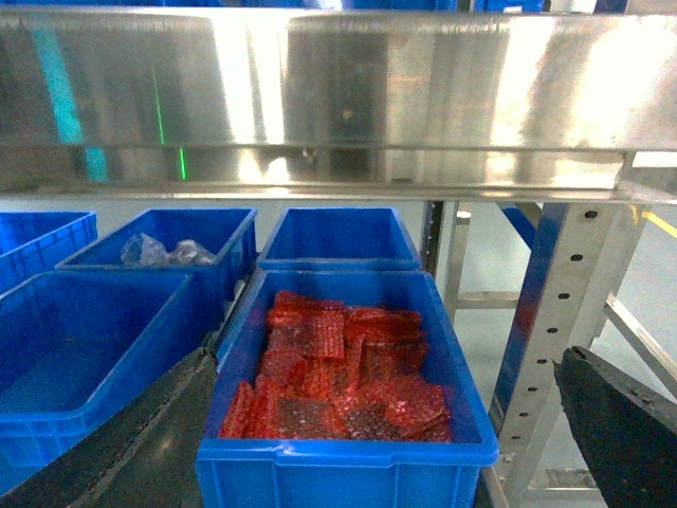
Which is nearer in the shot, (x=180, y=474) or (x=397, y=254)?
(x=180, y=474)

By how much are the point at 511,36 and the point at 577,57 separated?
3.7 centimetres

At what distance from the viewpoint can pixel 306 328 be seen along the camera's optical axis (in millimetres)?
780

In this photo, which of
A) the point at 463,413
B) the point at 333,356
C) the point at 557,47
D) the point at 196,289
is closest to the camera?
the point at 557,47

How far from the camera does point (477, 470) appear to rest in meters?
0.456

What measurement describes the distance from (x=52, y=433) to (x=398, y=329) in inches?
21.10

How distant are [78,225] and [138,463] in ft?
4.571

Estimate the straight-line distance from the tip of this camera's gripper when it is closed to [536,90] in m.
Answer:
0.192

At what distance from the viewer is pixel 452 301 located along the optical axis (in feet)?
3.986

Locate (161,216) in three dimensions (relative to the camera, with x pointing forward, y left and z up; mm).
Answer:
(1306, 563, 145)

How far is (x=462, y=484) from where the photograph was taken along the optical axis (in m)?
0.461

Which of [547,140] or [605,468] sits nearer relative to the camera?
[605,468]

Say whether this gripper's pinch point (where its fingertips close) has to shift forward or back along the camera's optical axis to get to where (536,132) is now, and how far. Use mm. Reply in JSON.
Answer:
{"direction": "forward", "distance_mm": 133}

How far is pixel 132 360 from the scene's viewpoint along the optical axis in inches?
23.49

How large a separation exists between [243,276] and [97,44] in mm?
955

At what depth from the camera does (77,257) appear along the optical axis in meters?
0.943

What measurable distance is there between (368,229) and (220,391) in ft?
2.760

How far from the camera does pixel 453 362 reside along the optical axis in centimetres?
58.4

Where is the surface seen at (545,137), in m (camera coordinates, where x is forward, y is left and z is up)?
(0.235, -0.112, 0.070)

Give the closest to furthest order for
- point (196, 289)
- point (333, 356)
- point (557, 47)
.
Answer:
point (557, 47), point (333, 356), point (196, 289)

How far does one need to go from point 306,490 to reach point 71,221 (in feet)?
3.998

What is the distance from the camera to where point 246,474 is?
18.13 inches

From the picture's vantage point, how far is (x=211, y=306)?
930 mm

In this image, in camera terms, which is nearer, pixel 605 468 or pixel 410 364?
pixel 605 468

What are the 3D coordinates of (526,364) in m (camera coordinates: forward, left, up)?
(0.519, -0.223, -0.124)

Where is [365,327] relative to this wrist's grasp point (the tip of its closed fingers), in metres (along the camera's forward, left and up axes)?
(0.688, -0.030, -0.096)

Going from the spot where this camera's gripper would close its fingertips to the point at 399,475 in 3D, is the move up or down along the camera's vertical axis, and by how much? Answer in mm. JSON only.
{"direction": "down", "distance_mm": 206}
